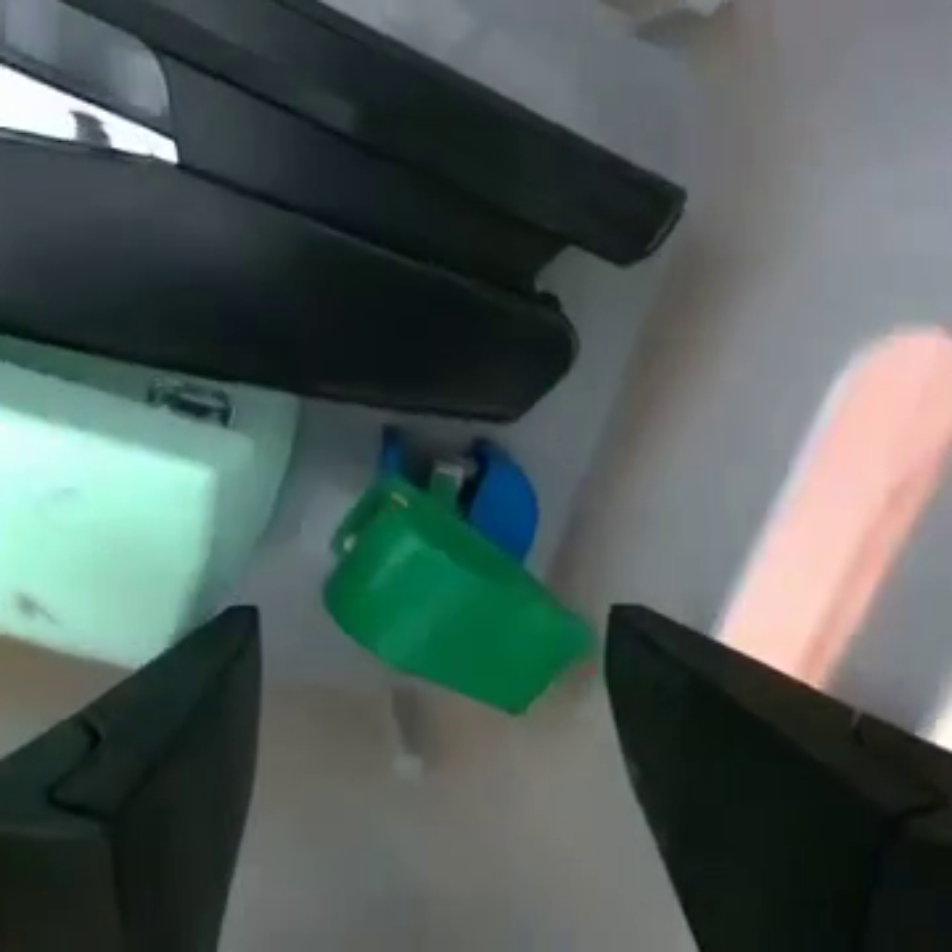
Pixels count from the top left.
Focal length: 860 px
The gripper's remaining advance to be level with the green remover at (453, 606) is 2 centimetres.
